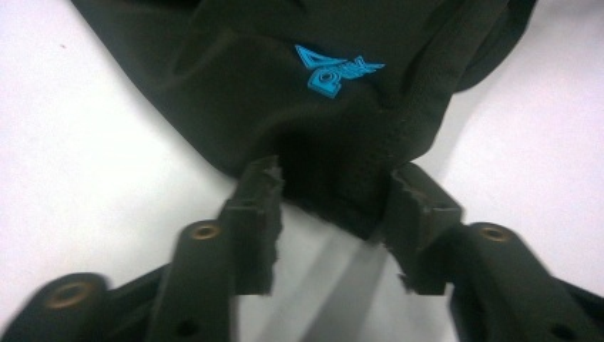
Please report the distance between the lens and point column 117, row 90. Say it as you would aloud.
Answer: five inches
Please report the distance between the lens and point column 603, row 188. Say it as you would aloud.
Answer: five inches
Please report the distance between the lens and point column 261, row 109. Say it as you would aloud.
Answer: four inches
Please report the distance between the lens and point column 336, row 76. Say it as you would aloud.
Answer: four inches
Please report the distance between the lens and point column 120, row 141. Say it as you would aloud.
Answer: five inches
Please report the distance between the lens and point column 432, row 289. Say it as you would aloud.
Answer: three inches
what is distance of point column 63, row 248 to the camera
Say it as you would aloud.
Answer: four inches
